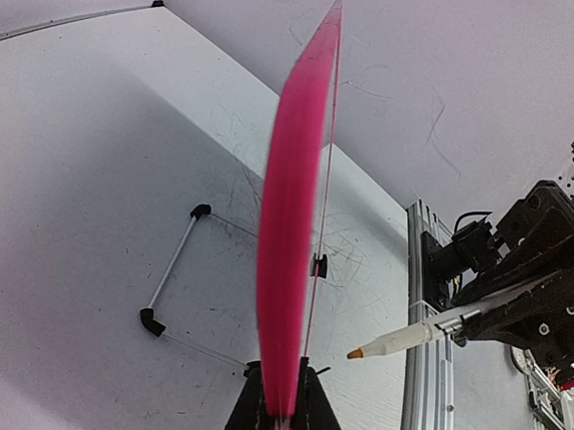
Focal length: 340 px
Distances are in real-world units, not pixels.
Prompt: Any idea how far the spot at 23,83 is from the spot at 314,23? Use a full sentence.
Response: The real-world distance between the spot at 23,83 and the spot at 314,23 is approximately 52.1cm.

Prompt: Any idea how far the spot at 362,53 is from the spot at 153,337? Use a full sentence.
Response: The real-world distance between the spot at 362,53 and the spot at 153,337 is approximately 60.3cm.

Prompt: Any idea how far the spot at 26,302 is from the spot at 391,396? Use a full sentence.
Response: The real-world distance between the spot at 26,302 and the spot at 391,396 is approximately 40.5cm.

